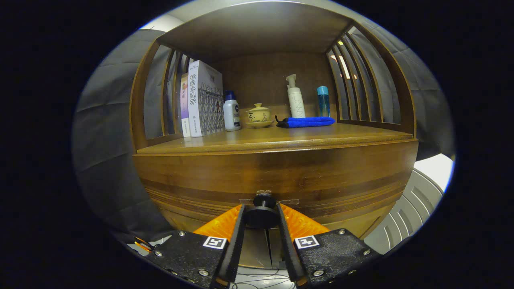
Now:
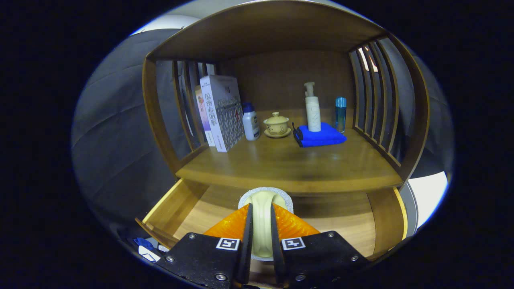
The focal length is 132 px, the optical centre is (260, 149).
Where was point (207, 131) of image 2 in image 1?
[184, 119]
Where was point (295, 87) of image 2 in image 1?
[277, 84]
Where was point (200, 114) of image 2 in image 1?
[181, 101]
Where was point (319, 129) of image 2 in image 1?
[303, 117]
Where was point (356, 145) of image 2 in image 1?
[347, 126]
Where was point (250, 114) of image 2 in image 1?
[232, 102]
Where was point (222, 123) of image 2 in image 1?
[201, 104]
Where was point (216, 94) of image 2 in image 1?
[201, 76]
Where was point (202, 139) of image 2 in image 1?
[177, 127]
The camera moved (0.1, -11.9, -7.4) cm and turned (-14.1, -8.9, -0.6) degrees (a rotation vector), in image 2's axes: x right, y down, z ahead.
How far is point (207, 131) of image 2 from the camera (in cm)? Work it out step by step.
Same point in image 1: (184, 119)
Lens distortion: too large to triangulate
Depth ≈ 40.3 cm
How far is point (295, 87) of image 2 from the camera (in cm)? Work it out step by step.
Same point in image 1: (277, 84)
Lens distortion: too large to triangulate
Depth ≈ 41.3 cm
